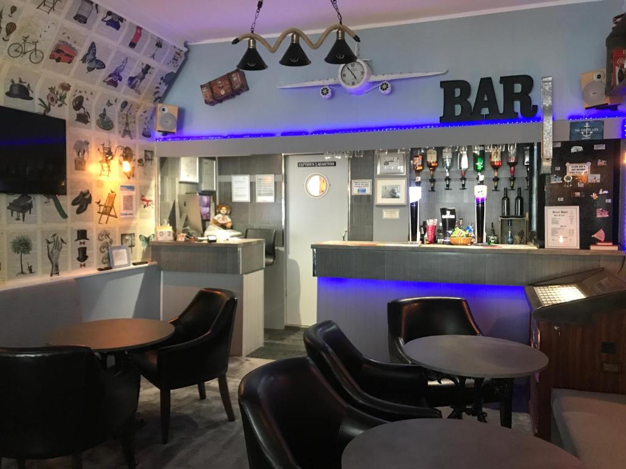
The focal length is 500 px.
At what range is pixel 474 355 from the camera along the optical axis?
9.13ft

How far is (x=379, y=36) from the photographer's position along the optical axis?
5.42 m

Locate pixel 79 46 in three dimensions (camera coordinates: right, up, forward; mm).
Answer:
(-2093, 1693, 4531)

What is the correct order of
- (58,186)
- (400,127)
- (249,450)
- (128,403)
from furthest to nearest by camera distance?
(400,127)
(58,186)
(128,403)
(249,450)

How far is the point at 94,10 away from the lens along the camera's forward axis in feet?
14.6

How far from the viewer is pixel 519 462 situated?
1.65 meters

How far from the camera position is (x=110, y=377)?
2951mm

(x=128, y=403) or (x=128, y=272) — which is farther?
(x=128, y=272)

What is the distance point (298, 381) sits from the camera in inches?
86.1

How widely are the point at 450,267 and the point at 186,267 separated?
113 inches

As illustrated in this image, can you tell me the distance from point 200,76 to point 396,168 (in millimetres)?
2599

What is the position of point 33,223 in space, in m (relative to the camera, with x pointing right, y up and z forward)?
(-2.42, 0.10, 4.36)

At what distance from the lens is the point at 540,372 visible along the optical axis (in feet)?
10.8

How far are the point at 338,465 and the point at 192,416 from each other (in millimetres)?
2124

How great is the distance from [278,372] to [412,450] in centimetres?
65

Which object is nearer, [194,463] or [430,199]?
[194,463]

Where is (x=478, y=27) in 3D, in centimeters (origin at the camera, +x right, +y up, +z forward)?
(167, 209, 511)

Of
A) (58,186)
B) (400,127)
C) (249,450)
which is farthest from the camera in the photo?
(400,127)

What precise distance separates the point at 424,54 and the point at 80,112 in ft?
11.5

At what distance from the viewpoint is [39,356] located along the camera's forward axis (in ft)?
7.90

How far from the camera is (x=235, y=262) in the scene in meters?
5.36

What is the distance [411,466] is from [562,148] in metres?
3.86
